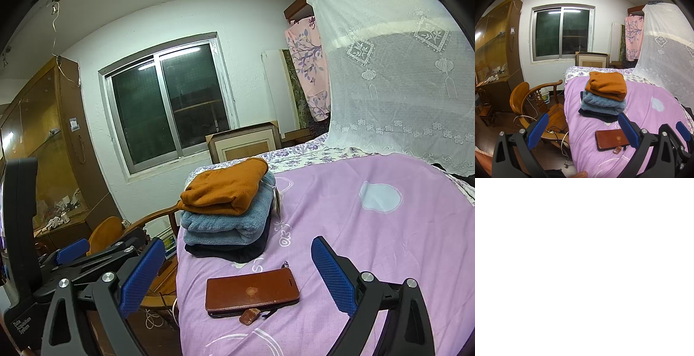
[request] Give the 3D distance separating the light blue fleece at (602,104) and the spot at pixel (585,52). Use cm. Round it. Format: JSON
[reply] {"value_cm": 134}
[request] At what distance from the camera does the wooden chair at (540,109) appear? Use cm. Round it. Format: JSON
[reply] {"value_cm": 75}
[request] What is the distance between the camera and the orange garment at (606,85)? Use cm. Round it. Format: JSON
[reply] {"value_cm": 29}
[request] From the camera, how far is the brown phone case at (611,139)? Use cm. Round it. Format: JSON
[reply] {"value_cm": 24}
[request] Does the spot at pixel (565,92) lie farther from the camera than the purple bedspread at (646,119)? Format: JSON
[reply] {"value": true}
